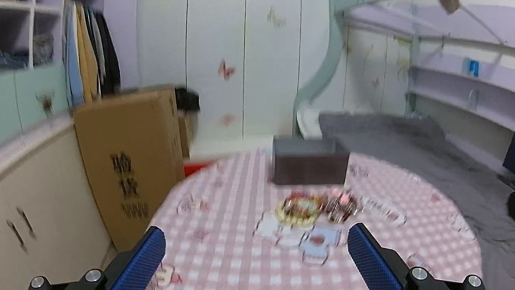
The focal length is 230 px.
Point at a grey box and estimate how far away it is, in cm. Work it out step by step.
Location: (299, 162)
Edges: (272, 160), (348, 160)
Size in the image = 348 - 272 = 76 px
Real size ~ 14.2 cm
Distance from the camera = focal length * real size / size in the image = 230 * 14.2 / 76 = 43.0 cm
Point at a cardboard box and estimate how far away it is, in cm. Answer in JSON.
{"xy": [128, 136], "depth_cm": 82.9}
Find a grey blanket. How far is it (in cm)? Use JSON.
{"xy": [415, 145], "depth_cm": 116.2}
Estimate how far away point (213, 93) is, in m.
1.507
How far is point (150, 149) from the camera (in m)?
0.871
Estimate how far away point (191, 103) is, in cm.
129.4
